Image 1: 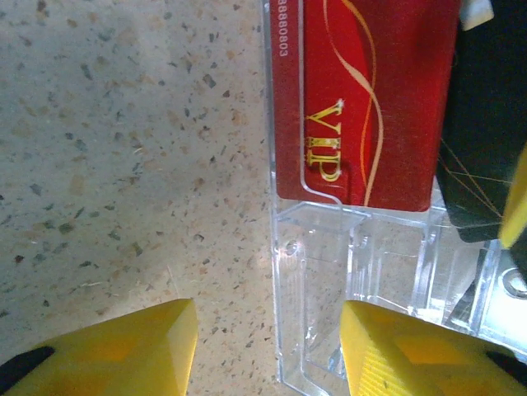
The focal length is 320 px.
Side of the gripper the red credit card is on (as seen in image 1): right
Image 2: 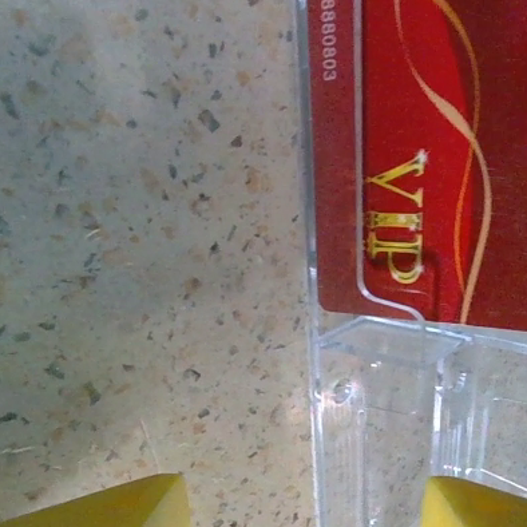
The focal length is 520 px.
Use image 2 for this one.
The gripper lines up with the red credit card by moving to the right.
